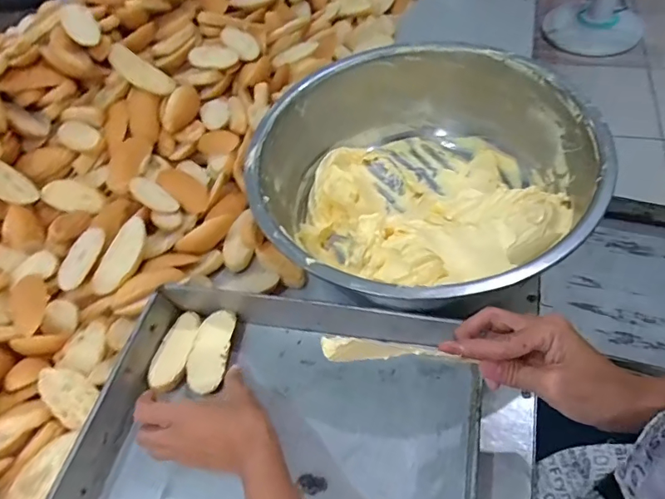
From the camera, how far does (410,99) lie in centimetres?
65.8

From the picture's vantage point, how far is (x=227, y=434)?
41.8 cm

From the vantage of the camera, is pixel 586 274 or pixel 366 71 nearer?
pixel 366 71

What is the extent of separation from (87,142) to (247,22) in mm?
321

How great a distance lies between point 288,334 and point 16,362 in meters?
0.301

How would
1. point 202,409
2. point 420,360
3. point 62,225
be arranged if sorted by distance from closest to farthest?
point 202,409 → point 420,360 → point 62,225

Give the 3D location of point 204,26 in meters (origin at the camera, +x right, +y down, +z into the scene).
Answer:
(-0.203, -0.358, 0.767)

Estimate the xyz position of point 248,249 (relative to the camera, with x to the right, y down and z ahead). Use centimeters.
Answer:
(-10.6, 0.0, 60.1)

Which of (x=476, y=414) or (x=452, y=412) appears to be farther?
(x=452, y=412)

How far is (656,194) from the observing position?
1664mm

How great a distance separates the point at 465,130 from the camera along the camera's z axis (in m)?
0.662

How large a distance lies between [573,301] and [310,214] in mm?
537

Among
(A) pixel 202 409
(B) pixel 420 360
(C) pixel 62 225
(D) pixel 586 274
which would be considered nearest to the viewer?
(A) pixel 202 409

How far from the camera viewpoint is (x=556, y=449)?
449 millimetres

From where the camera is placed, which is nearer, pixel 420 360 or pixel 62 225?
pixel 420 360

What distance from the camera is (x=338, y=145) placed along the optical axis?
0.665 m

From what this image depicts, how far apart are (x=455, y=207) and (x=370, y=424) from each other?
27.1 cm

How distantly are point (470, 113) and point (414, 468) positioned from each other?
0.467 meters

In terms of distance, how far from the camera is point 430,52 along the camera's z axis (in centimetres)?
60.8

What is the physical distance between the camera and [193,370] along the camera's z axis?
511 mm

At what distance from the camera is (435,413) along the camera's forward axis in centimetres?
46.4

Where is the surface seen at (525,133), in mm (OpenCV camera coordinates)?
(259, -155, 600)

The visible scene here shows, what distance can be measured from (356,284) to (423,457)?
0.191m
